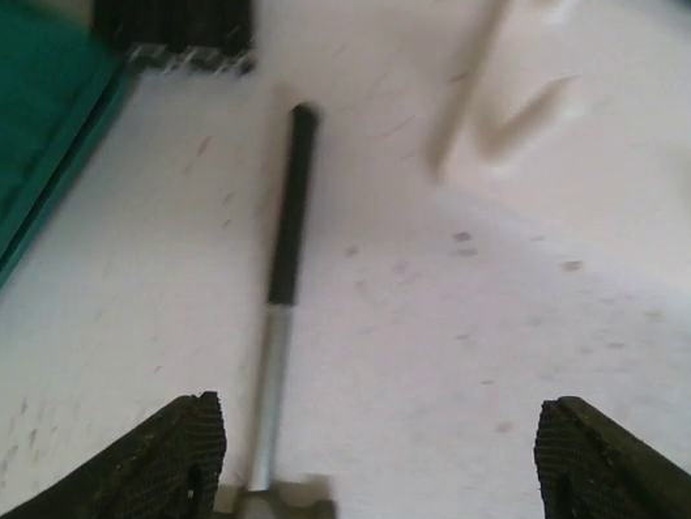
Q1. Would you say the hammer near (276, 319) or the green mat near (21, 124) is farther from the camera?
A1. the hammer

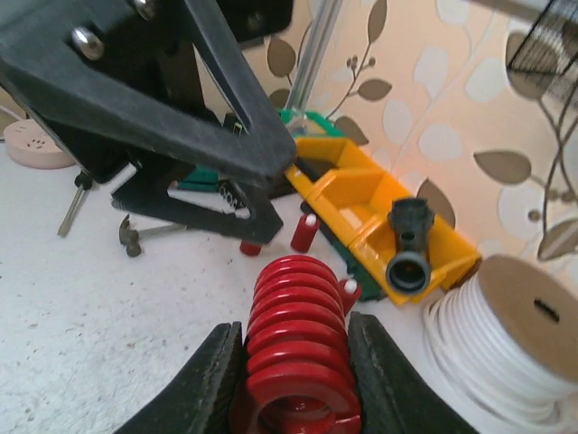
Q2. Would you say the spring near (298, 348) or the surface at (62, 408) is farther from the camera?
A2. the surface at (62, 408)

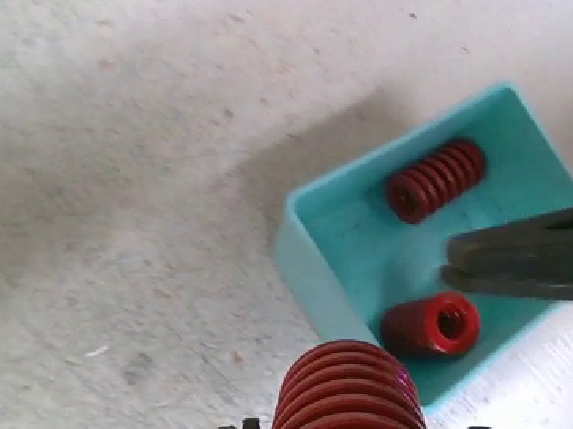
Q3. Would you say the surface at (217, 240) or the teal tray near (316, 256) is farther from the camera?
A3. the surface at (217, 240)

